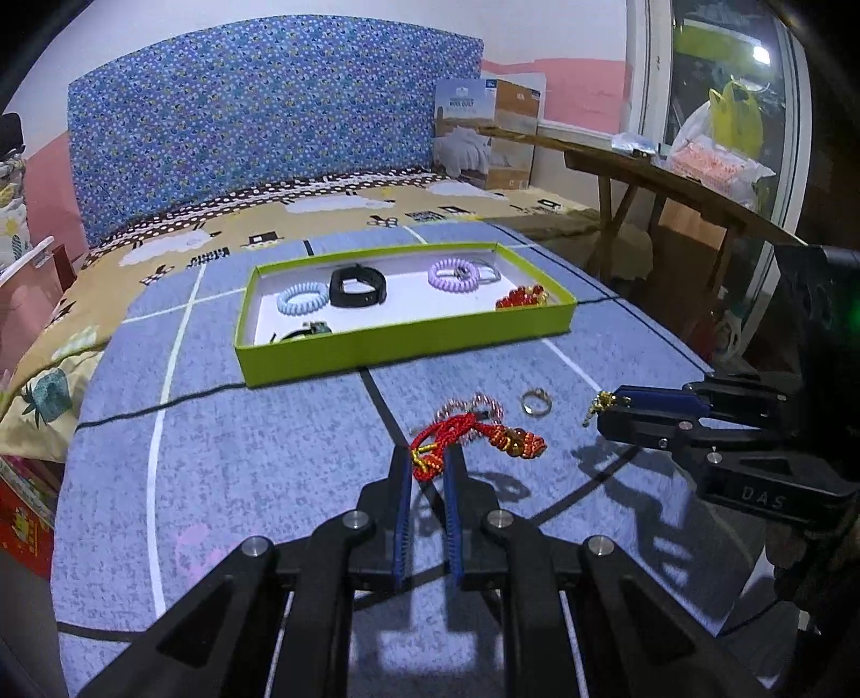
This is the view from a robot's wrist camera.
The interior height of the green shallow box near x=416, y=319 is 3 centimeters.
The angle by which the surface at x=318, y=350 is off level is 90 deg.
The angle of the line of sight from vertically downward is 53 deg.
